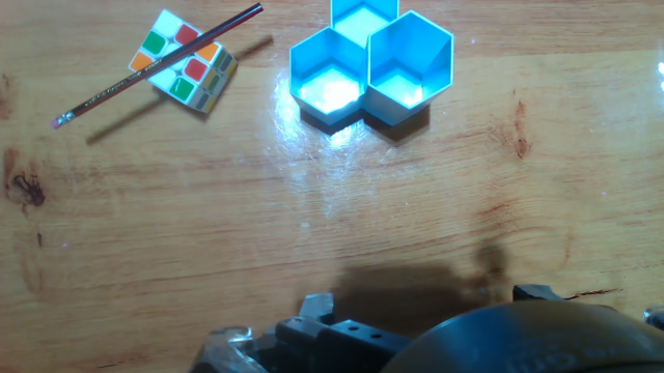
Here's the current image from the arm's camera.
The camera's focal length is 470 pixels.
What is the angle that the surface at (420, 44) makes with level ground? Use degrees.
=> 89
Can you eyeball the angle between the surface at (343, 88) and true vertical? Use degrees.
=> 87
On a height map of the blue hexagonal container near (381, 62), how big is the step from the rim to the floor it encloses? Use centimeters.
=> 10.7
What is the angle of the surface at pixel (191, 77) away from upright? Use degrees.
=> 88
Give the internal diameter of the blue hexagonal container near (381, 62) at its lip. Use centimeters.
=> 5.6
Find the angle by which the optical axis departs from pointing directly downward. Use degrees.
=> 2
